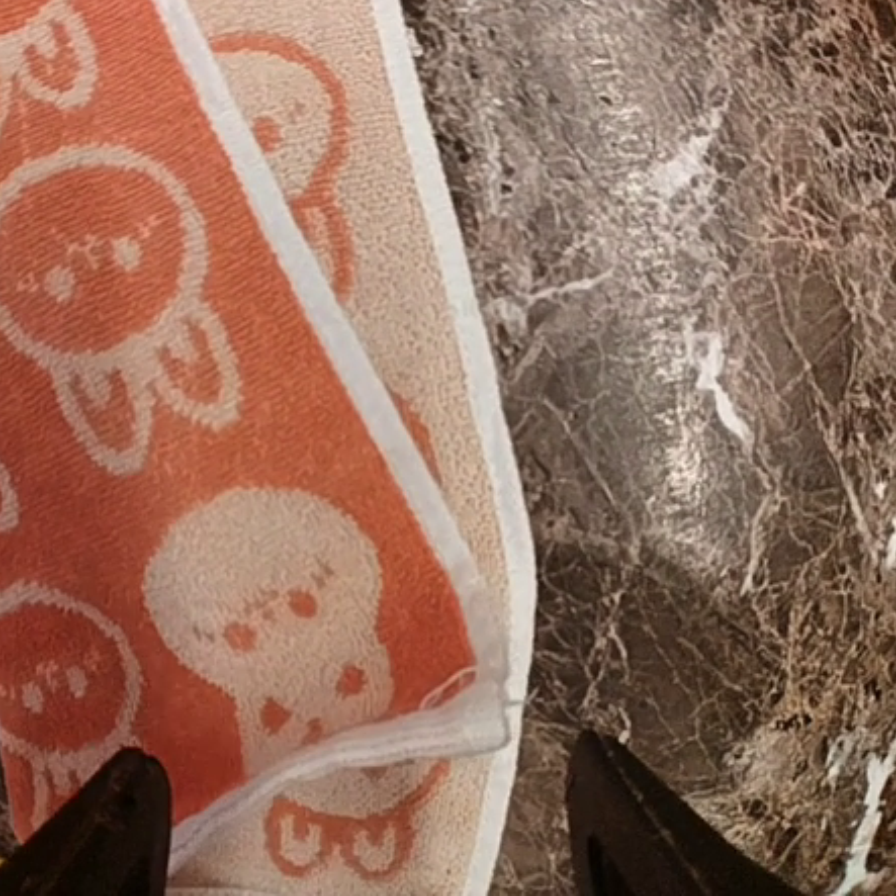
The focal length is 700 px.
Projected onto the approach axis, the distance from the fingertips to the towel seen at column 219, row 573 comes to 2 inches.
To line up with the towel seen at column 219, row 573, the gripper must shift left.
